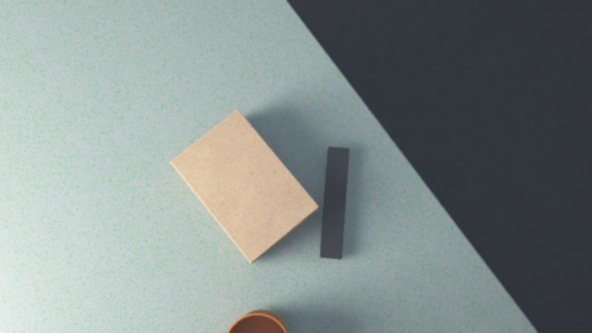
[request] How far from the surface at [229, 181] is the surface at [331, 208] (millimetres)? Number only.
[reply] 117
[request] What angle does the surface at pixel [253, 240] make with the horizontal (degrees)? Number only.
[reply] 0
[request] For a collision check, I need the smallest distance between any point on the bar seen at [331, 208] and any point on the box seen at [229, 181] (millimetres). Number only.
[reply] 6
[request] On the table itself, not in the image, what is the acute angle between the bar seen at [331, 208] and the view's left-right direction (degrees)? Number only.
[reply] 85
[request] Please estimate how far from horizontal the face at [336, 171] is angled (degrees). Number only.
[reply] 0
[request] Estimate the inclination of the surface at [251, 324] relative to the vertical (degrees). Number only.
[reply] 90
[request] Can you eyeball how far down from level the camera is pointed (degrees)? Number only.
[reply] 80
